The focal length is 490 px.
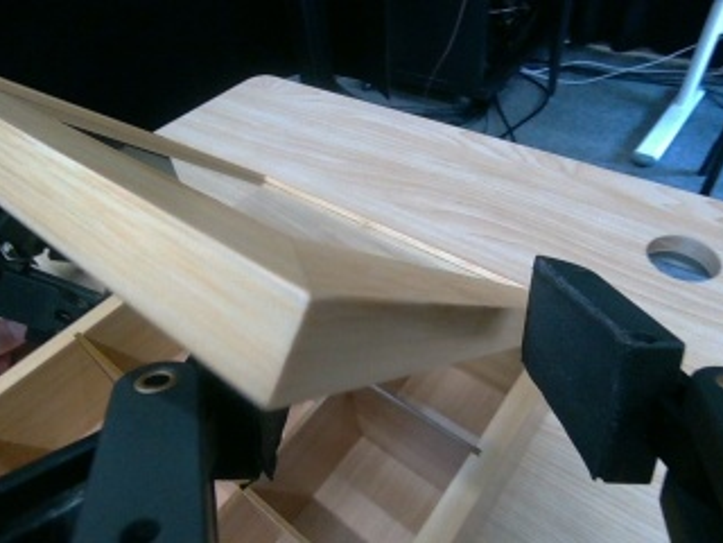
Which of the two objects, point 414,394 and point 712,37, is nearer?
point 414,394

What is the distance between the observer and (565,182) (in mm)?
437

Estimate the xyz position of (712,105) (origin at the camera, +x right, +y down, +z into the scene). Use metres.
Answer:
(1.098, -0.520, 1.514)

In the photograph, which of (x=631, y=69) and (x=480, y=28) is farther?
(x=631, y=69)

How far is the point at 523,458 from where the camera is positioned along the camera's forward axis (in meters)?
0.272

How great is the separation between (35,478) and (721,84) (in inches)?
80.13

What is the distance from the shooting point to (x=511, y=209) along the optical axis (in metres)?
0.418

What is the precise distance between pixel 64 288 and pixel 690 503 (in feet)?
1.092

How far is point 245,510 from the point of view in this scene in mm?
217

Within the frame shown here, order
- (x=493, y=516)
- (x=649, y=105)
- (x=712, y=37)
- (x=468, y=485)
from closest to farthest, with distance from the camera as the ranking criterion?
(x=468, y=485), (x=493, y=516), (x=712, y=37), (x=649, y=105)

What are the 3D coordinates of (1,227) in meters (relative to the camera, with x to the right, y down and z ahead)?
(-0.223, -0.027, 0.303)

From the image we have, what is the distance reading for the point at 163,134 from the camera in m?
0.564

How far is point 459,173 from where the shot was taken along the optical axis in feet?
1.512

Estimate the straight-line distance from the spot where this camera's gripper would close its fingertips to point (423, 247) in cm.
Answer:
17.5

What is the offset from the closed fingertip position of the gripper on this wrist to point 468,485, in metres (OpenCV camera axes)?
(0.033, 0.078, 0.082)

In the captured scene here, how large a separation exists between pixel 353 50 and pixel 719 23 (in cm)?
102.1

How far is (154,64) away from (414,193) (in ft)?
3.089

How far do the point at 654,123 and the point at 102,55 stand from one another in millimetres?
1503

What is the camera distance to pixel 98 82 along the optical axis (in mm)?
1023

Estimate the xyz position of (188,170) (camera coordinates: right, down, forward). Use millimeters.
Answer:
(-177, -103, 503)

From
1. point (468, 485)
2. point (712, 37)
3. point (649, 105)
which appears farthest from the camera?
point (649, 105)

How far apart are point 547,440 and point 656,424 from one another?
22.9cm

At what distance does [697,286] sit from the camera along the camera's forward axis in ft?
1.127

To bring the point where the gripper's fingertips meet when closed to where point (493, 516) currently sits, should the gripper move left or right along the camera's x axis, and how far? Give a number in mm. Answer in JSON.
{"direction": "right", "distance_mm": 59}

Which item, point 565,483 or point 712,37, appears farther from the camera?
point 712,37

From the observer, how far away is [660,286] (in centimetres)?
34.7

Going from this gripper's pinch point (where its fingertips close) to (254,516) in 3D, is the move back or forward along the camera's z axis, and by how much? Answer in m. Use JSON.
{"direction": "forward", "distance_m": 0.112}
